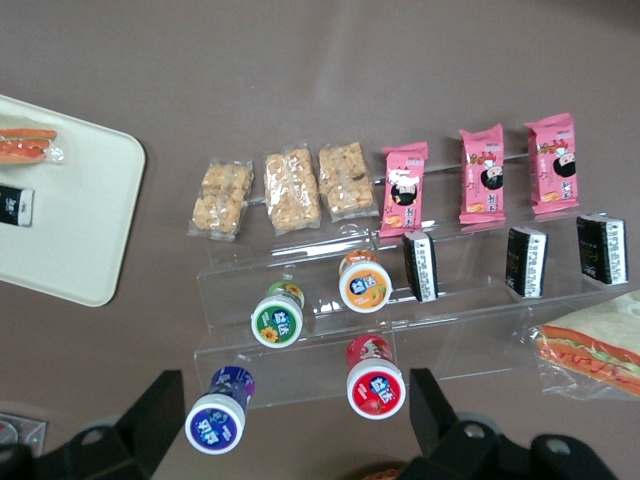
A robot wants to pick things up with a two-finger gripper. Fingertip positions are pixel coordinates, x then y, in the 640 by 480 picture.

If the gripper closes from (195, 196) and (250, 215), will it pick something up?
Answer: Yes

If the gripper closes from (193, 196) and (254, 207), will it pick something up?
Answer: Yes

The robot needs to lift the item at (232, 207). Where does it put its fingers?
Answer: [[194, 192], [254, 206]]

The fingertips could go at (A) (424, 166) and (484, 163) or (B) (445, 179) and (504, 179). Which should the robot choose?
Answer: B

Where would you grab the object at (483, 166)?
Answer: [[443, 181], [509, 184]]

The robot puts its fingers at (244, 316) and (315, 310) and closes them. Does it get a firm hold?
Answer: Yes

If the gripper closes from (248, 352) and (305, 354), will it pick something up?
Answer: No

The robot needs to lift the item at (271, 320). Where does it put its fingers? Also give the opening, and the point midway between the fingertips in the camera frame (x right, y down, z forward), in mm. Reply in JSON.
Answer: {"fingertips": [[249, 302], [310, 325]], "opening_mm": 76, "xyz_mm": [-51, 85, 444]}

